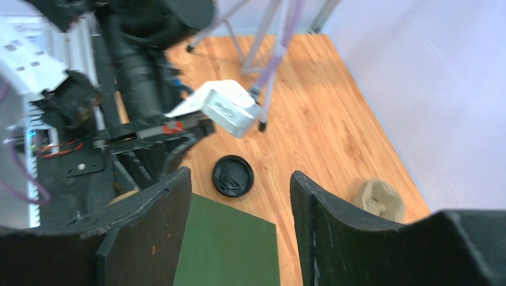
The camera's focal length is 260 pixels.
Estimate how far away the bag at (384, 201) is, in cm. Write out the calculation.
Physical size ≈ 11.1 cm
Edge pixels: (360, 189), (404, 211)
Size in pixels = √((404 - 360)² + (211 - 189)²) = 49 px
Distance from the camera = focal length · physical size / size in pixels = 260 · 11.1 / 49 = 58.9 cm
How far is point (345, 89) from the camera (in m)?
0.807
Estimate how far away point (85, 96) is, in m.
0.414
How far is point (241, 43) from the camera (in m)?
0.756
